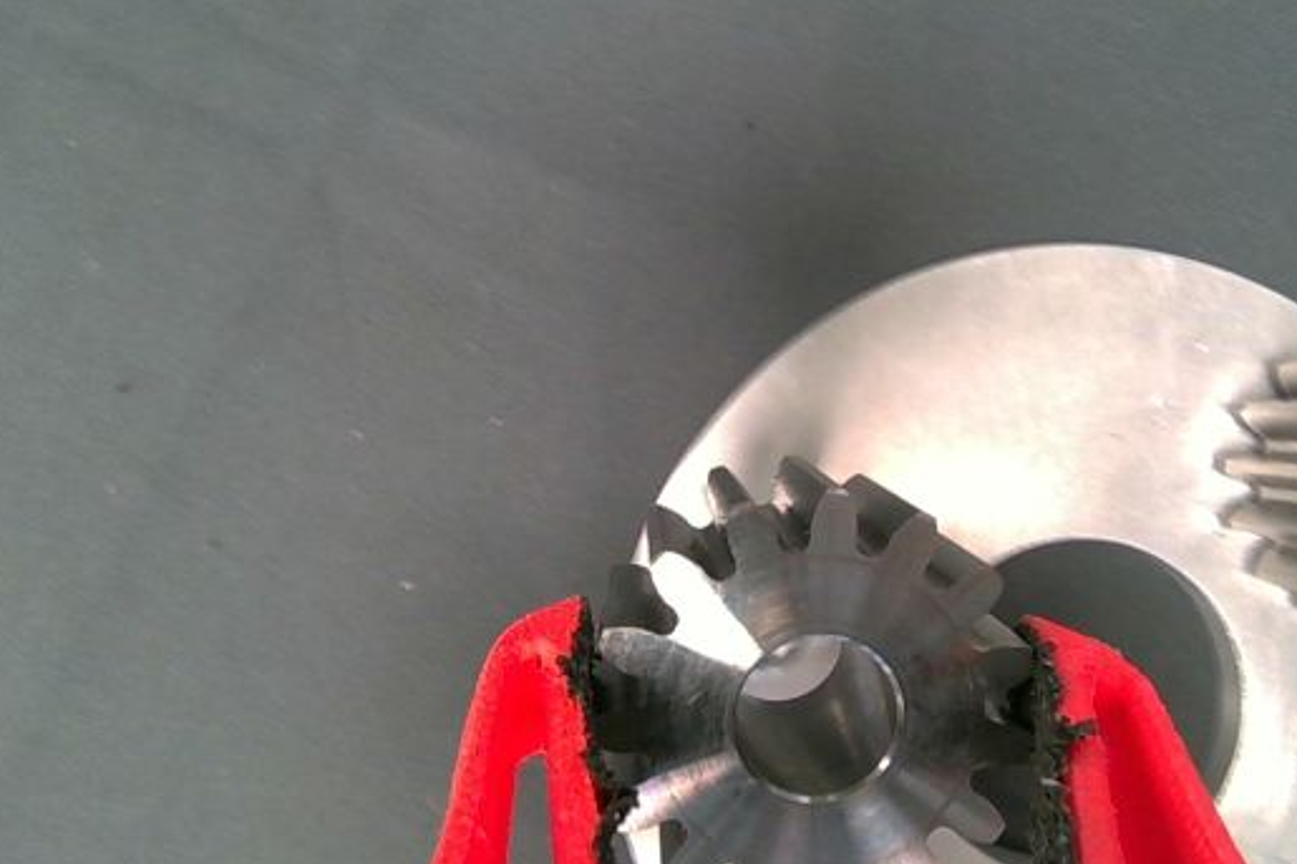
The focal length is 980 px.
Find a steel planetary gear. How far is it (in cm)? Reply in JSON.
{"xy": [802, 746], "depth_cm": 8.8}
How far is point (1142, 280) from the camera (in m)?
0.143
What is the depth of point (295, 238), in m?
0.144
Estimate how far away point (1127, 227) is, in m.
0.149
